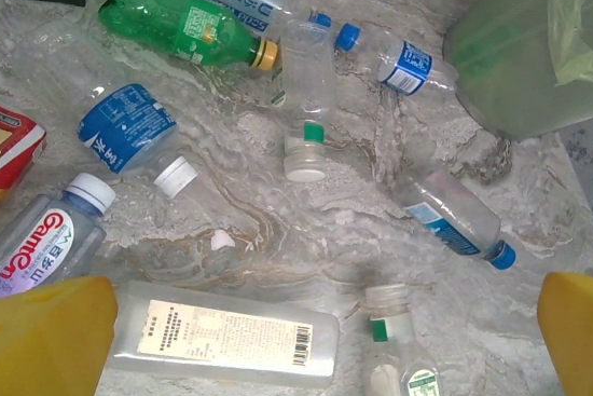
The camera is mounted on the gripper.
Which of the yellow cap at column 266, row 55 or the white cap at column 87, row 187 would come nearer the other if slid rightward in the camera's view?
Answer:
the white cap
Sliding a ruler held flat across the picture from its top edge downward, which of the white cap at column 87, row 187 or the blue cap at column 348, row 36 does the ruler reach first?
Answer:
the blue cap
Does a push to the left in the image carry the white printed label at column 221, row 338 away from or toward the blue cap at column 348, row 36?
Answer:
away from
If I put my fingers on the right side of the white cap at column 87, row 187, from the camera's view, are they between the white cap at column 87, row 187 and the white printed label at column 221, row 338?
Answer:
yes
